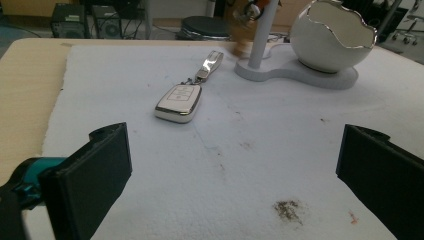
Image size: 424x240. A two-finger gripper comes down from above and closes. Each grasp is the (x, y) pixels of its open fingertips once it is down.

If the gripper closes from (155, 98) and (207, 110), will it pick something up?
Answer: Yes

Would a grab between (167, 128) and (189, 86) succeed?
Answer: Yes

